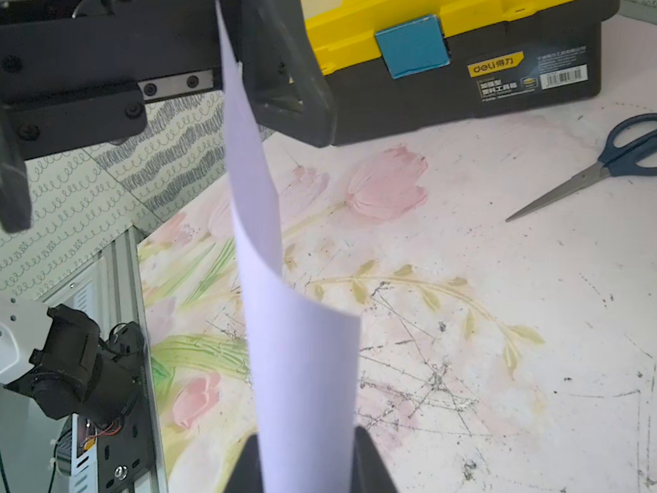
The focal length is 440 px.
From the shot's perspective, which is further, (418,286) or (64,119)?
(418,286)

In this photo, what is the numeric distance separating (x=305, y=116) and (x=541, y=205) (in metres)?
0.365

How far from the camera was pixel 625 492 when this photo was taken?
0.320 metres

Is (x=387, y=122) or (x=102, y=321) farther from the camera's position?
(x=102, y=321)

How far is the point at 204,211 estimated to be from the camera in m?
0.698

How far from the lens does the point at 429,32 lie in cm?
43.5

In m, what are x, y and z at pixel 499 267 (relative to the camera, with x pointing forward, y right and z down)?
(0.435, 0.162, 0.017)

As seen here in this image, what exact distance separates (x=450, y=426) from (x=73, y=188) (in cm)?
64.0

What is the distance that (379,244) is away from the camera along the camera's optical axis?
0.511 m

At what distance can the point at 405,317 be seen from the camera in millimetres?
452

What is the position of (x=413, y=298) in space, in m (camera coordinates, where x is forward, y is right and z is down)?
(0.458, 0.084, 0.047)

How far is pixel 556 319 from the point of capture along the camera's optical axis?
39.1 centimetres

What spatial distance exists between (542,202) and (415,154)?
0.165 metres

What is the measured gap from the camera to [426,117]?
21.60 inches

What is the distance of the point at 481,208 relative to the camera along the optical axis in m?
0.477

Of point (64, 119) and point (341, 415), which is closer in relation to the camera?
point (341, 415)

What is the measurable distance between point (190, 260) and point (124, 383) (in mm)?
183

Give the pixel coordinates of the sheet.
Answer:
[293,350]
